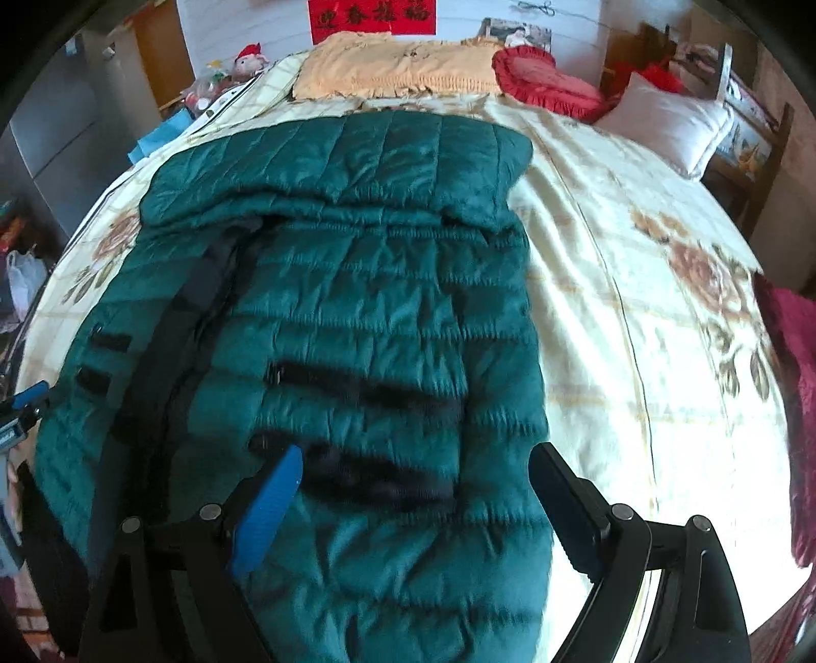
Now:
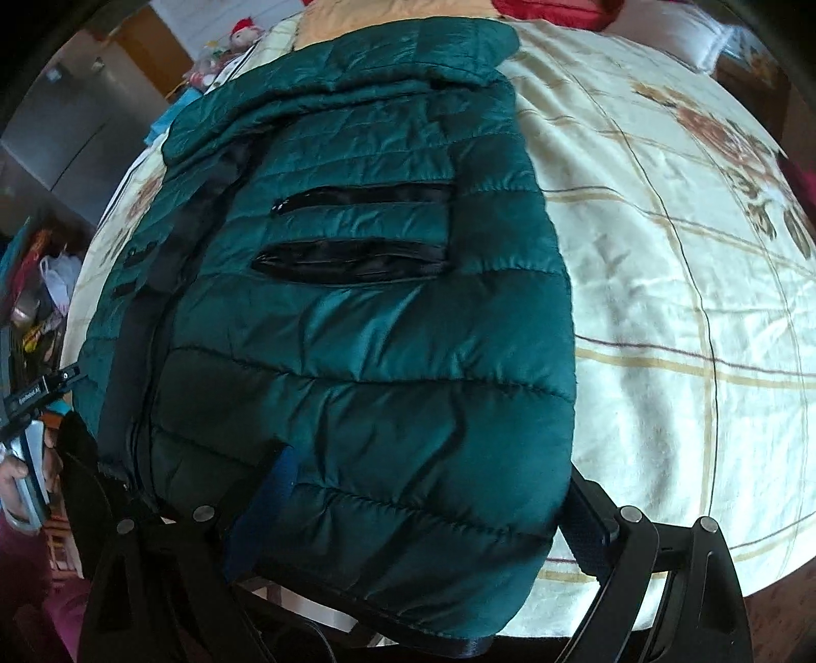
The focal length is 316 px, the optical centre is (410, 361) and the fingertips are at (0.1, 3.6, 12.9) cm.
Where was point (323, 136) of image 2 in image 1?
[322, 273]
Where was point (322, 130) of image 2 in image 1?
[320, 260]
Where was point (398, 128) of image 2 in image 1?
[409, 297]
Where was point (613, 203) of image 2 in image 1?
[603, 410]
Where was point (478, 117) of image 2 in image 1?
[496, 300]
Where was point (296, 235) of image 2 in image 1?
[299, 428]
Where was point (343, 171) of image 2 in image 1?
[349, 350]
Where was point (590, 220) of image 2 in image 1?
[579, 426]
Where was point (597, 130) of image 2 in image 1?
[597, 293]
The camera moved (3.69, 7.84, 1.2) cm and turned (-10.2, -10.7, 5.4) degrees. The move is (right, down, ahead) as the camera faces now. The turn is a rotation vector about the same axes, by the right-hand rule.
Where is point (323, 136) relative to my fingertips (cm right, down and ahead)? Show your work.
Same point in image 1: (322, 273)
Lens distortion: too large to triangulate
Depth by eye ~ 18.8 cm
Right of the camera ~ -6.7 cm
Down from the camera ~ -17.1 cm
From the fingertips = (right, down, depth) - fingertips = (-6.7, -17.1, 18.8) - (0.1, 3.6, 12.9) = (-6.8, -20.7, 5.9) cm
Between the fingers? no
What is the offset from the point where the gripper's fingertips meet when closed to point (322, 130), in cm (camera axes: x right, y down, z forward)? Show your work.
Same point in image 1: (320, 260)
Lens distortion: too large to triangulate
Depth by eye ~ 19.3 cm
Right of the camera ~ -7.0 cm
Down from the camera ~ -18.3 cm
From the fingertips = (right, down, depth) - fingertips = (-7.0, -18.3, 19.3) - (0.1, 3.6, 12.9) = (-7.1, -21.9, 6.4) cm
Between the fingers? no
